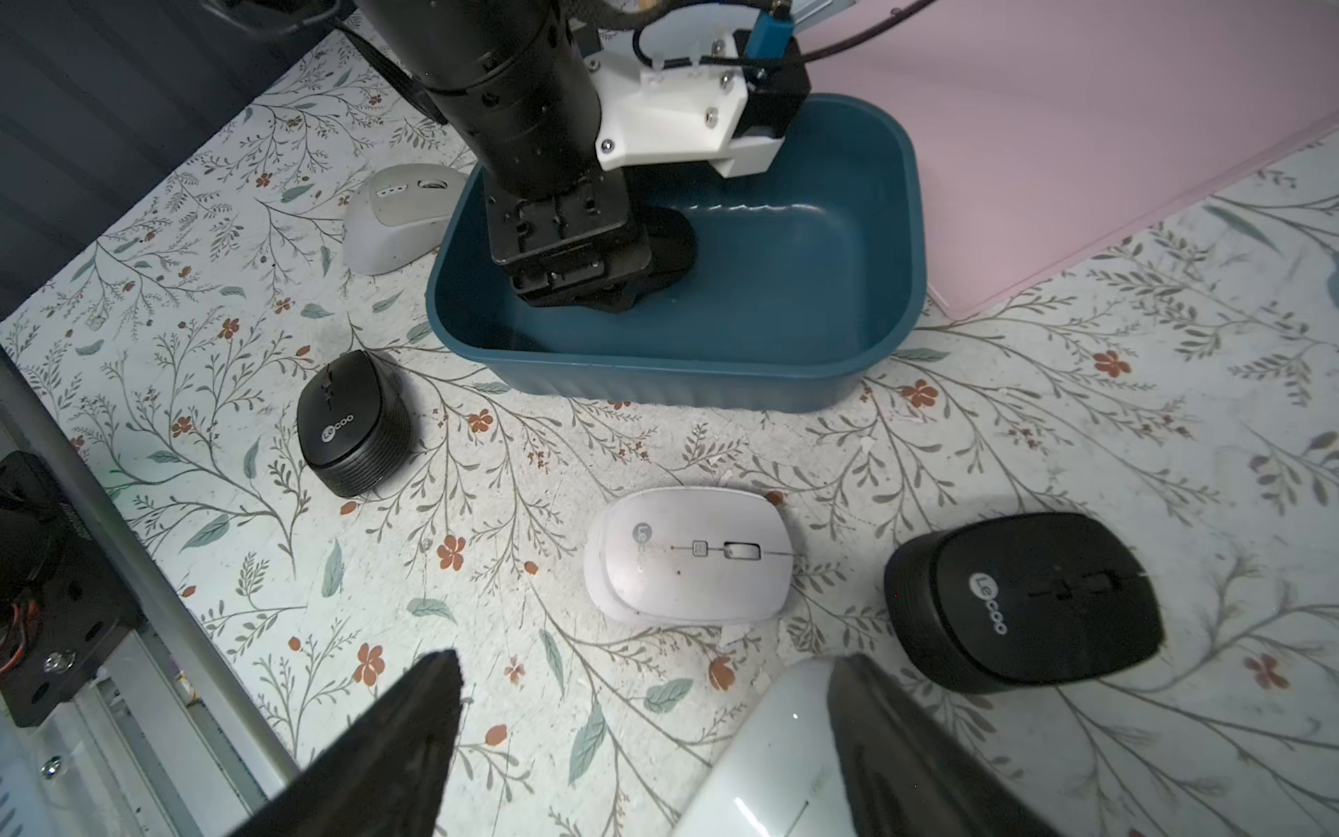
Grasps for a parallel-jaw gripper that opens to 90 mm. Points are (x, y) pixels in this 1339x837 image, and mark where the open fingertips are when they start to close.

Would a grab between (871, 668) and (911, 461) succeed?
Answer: No

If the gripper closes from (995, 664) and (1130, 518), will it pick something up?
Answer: No

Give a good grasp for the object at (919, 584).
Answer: [[967, 500], [1054, 716]]

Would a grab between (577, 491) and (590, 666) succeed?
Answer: No

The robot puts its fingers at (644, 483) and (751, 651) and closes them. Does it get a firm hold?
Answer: Yes

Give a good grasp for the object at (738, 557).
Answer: [[685, 474], [688, 655]]

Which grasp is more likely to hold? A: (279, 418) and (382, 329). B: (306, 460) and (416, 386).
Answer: B

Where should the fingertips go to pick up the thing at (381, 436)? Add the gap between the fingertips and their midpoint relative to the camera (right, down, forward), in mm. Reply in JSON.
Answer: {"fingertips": [[312, 490], [425, 391]], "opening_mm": 85, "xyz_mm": [-172, 18, 291]}

